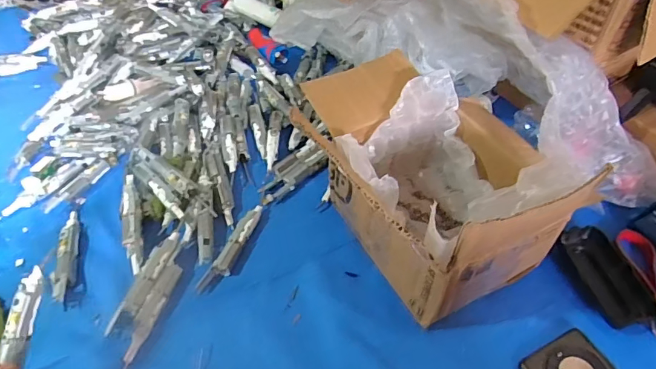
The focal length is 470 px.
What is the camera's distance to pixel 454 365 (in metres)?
0.43

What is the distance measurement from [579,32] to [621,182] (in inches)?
6.79

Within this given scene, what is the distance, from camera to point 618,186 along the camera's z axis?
0.53 m

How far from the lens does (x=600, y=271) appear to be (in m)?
0.49

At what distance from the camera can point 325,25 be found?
70.0cm

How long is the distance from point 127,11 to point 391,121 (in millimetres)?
556

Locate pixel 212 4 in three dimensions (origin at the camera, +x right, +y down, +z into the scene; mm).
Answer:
(-214, -333, 868)

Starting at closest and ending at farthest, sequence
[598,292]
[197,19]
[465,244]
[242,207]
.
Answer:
1. [465,244]
2. [598,292]
3. [242,207]
4. [197,19]

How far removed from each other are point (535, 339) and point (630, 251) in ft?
0.50

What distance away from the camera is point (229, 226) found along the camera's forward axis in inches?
21.64

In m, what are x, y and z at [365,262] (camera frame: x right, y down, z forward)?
(0.040, 0.084, 0.504)

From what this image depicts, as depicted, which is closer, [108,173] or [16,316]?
[16,316]

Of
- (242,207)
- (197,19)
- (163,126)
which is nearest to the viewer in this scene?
(242,207)

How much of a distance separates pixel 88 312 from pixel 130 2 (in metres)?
0.59

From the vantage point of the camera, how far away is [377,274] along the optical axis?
491 millimetres

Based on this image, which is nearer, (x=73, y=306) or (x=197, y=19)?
(x=73, y=306)

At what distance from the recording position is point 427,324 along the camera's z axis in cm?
44.6

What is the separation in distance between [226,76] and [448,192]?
1.306 feet

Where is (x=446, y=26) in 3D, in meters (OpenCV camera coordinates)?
(0.154, -0.204, 0.607)

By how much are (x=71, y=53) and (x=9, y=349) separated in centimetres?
56.3

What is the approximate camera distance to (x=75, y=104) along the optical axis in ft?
2.19

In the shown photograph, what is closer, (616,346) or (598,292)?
(616,346)

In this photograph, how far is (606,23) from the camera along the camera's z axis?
0.49m
